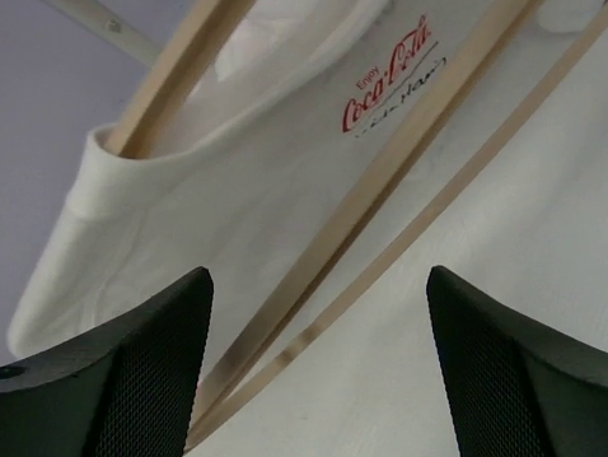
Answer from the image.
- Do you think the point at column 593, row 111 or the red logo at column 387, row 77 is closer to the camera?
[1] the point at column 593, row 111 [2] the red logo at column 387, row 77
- [2]
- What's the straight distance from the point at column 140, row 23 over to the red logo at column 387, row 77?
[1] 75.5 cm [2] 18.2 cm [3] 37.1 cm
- [3]
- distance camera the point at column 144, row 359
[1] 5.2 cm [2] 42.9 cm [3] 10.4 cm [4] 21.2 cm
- [3]
